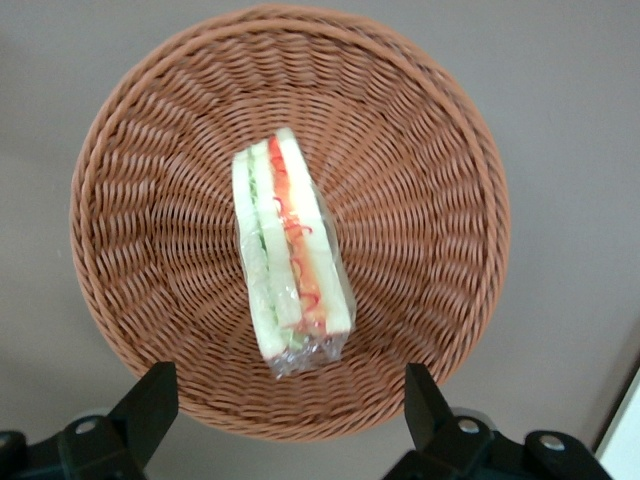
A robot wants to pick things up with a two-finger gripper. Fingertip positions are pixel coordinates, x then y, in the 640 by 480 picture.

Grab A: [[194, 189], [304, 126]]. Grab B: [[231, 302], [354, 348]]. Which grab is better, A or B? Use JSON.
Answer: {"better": "B", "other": "off_balance"}

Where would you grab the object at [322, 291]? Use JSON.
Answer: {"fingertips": [[228, 317], [367, 244]]}

